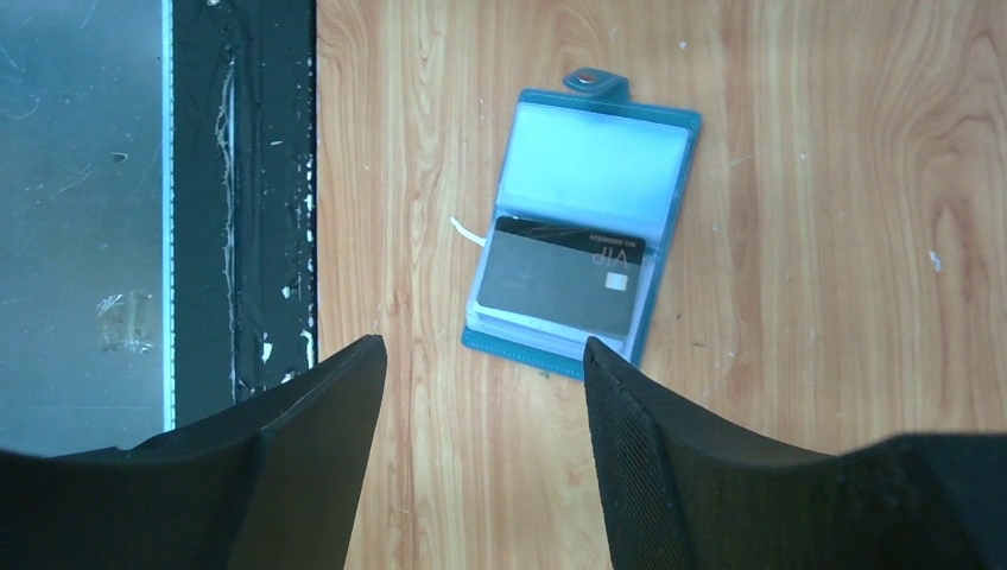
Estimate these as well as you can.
If a lid made to fit the black VIP card at pixel 561,278 were put over the card holder at pixel 599,149, would it be too small?
Answer:
Yes.
Set down on a tray, which would leave more free space on it, the card holder at pixel 599,149 or the black VIP card at pixel 561,278?
Answer:
The black VIP card.
